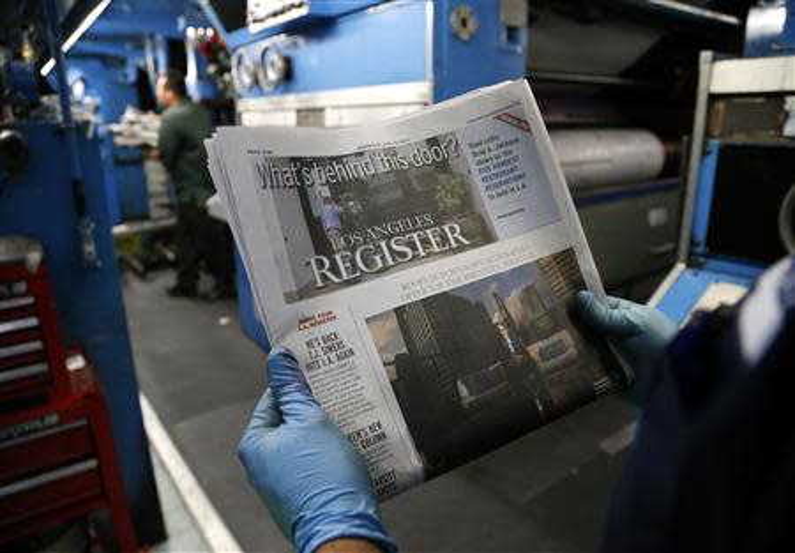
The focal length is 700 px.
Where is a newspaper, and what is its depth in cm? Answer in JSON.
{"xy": [419, 276], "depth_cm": 61.6}
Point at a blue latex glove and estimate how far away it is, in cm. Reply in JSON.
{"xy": [308, 465], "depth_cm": 56.5}
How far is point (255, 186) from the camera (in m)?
0.570
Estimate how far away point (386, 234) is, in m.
0.615
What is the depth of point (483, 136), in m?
0.659
